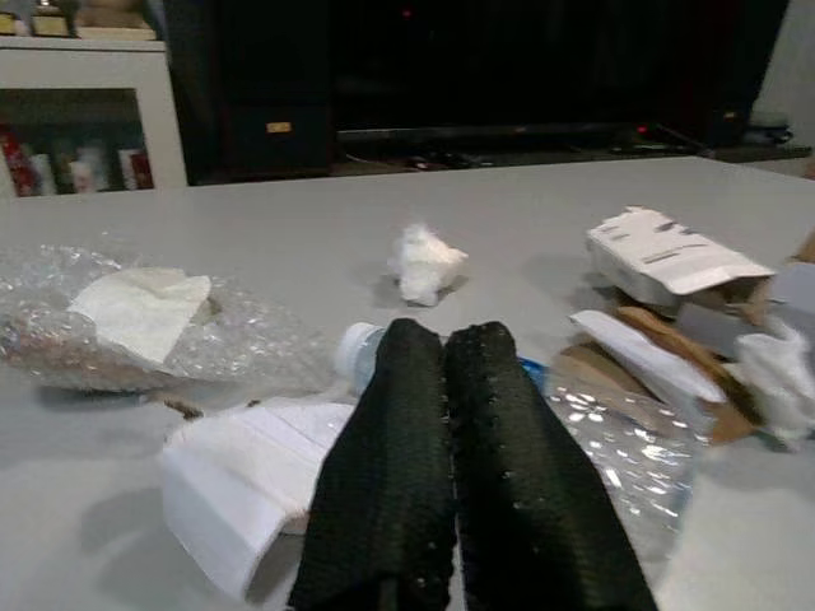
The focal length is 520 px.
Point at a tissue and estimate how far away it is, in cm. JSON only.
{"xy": [425, 266], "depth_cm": 33.3}
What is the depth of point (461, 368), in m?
0.081
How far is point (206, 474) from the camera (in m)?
0.156
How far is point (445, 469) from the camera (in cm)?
6.3
